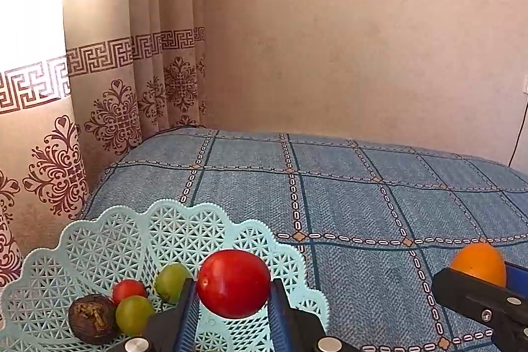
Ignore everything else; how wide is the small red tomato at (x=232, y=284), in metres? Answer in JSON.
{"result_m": 0.027}
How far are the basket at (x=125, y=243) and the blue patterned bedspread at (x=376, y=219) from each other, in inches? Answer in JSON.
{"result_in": 10.7}
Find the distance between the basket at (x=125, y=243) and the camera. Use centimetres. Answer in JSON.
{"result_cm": 24.5}
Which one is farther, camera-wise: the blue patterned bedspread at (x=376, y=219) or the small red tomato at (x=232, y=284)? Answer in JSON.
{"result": "blue patterned bedspread"}
